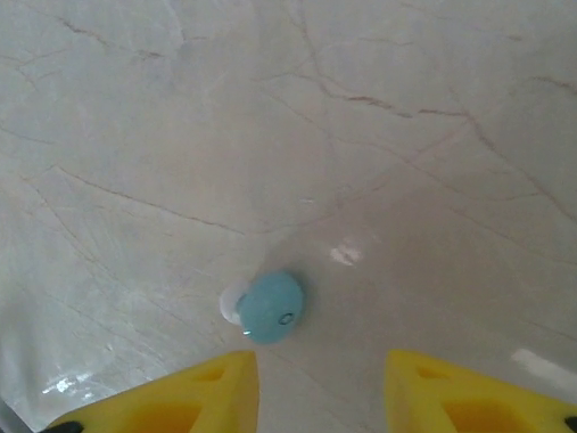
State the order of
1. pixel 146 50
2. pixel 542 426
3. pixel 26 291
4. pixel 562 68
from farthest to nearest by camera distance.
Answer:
pixel 26 291, pixel 146 50, pixel 562 68, pixel 542 426

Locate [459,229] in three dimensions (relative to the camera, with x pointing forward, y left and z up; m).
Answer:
(0.100, -0.039, -0.003)

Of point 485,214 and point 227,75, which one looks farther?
point 227,75

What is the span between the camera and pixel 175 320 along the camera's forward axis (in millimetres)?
161

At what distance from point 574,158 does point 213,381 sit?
8.0 cm

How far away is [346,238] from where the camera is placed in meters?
0.117

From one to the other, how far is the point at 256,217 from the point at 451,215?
0.181 ft

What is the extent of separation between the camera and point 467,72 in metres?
0.091

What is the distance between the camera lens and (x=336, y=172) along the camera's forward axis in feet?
0.372

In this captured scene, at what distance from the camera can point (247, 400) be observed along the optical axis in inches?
3.31

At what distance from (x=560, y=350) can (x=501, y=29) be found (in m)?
0.070

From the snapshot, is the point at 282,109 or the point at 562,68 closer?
the point at 562,68

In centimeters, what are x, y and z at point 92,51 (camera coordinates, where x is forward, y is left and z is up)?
(15.0, 6.5, 5.5)

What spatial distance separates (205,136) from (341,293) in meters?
0.061

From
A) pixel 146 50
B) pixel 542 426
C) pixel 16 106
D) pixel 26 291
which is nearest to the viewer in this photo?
pixel 542 426

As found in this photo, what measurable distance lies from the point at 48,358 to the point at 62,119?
0.388 feet

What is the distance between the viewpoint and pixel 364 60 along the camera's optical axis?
0.102 m

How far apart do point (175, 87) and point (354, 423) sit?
11.2cm

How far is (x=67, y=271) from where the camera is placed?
190 millimetres

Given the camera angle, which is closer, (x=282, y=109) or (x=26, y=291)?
(x=282, y=109)

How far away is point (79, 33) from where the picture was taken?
151 mm

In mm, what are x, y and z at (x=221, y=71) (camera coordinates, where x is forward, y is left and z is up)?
(125, 19, 40)

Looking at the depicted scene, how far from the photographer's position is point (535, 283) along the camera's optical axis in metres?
0.095
